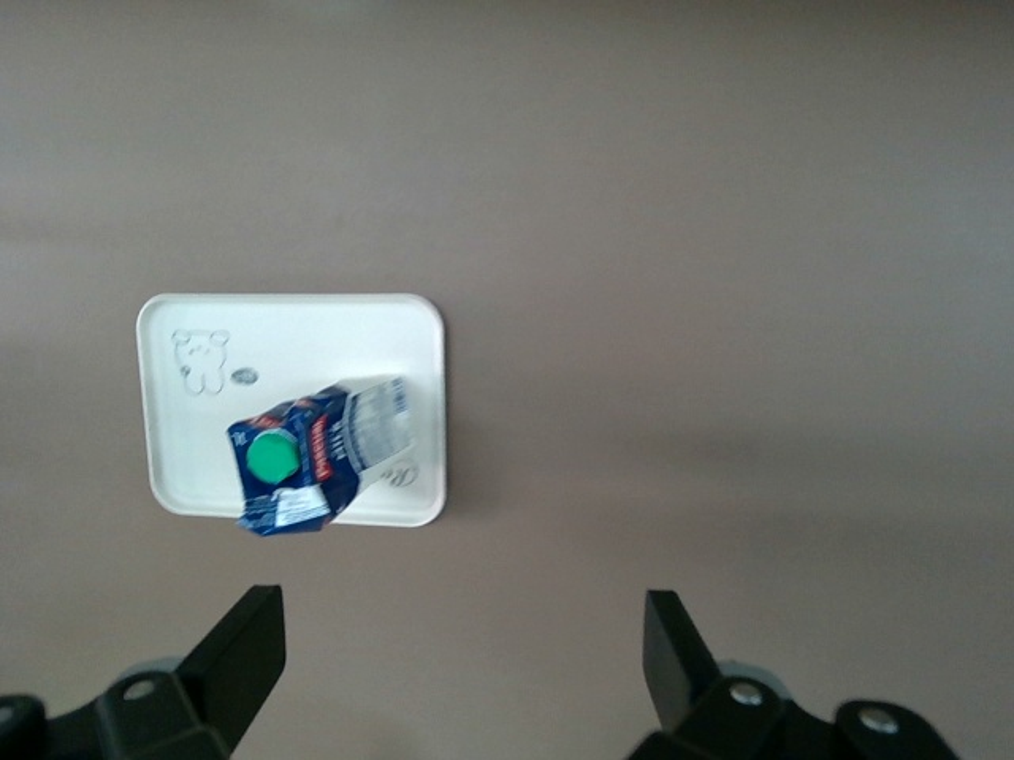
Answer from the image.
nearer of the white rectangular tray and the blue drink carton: blue drink carton
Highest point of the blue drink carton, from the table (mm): 201
